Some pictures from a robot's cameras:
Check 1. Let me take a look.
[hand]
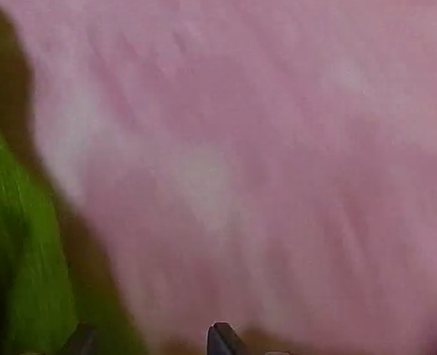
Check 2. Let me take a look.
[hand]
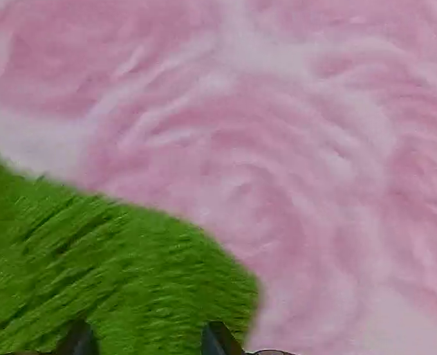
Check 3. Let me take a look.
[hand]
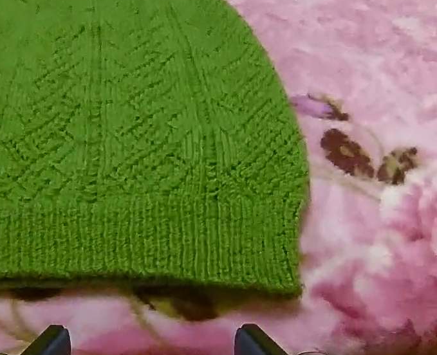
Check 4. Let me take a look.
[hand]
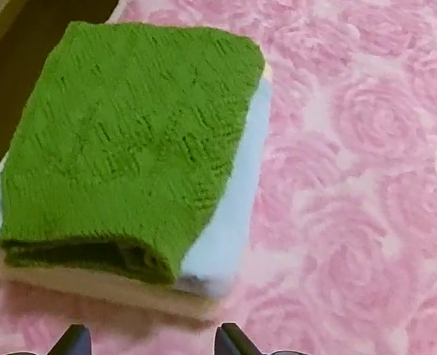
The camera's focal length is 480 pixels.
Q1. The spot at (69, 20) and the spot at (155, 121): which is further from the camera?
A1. The spot at (69, 20)

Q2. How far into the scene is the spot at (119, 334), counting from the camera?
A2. About 434mm

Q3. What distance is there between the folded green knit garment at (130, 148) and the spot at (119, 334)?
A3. About 179mm

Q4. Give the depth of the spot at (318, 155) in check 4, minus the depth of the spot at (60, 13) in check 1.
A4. 304mm

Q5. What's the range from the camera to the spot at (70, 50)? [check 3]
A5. About 403mm

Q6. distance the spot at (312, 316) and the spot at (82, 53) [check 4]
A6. About 354mm

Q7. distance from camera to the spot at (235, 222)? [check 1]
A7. About 190mm

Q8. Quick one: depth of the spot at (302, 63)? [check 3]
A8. About 399mm

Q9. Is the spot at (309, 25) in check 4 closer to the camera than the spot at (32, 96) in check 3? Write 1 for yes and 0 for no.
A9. 0

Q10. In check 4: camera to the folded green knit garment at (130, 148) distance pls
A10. About 401mm

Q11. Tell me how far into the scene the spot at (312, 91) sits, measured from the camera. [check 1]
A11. About 184mm

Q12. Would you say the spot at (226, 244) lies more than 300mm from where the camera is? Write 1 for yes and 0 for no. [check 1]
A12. 0

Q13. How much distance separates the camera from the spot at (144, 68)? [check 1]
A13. About 220mm

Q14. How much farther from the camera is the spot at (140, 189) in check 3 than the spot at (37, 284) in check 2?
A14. 114mm

